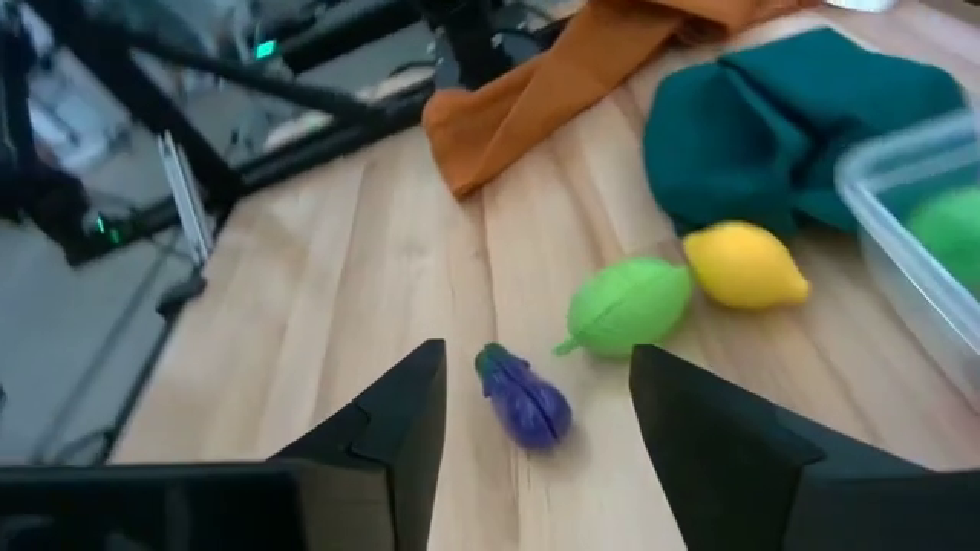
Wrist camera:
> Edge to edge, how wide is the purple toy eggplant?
31 mm
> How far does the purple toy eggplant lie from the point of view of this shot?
246 mm
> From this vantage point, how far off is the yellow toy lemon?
250 mm
